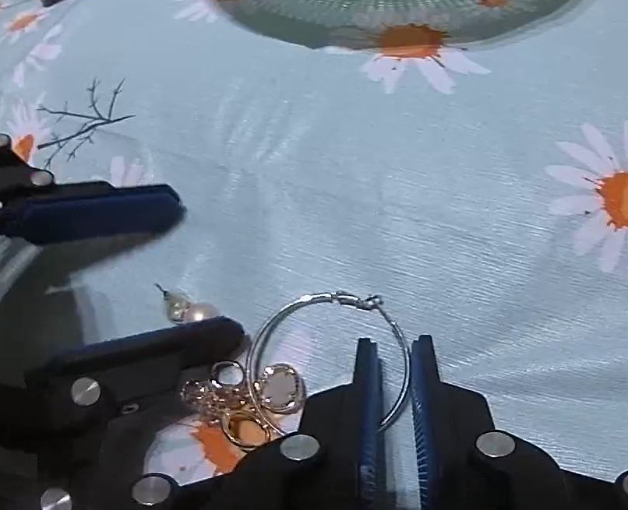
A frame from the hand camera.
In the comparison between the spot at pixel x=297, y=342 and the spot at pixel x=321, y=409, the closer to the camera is the spot at pixel x=321, y=409.
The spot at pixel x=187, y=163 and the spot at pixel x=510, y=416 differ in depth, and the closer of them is the spot at pixel x=510, y=416.
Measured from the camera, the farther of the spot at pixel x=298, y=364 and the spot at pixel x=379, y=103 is the spot at pixel x=379, y=103.
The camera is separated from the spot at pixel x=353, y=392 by 3.9 inches.
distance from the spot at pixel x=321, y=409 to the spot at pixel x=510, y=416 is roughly 1.8 inches
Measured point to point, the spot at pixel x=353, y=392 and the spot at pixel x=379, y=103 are 4.0 inches apart.
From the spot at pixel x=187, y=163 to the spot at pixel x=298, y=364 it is 3.3 inches.
